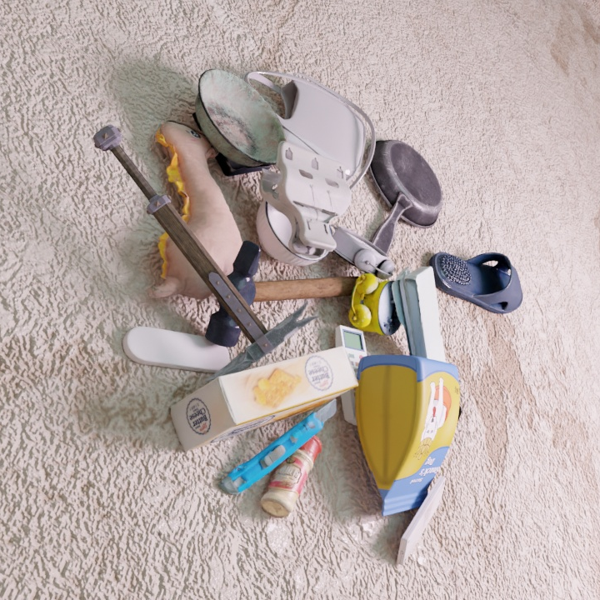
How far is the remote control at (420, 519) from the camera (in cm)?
105.2
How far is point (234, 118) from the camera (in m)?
1.051
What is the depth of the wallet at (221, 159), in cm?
111.2
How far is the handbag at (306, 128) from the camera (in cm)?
119.6
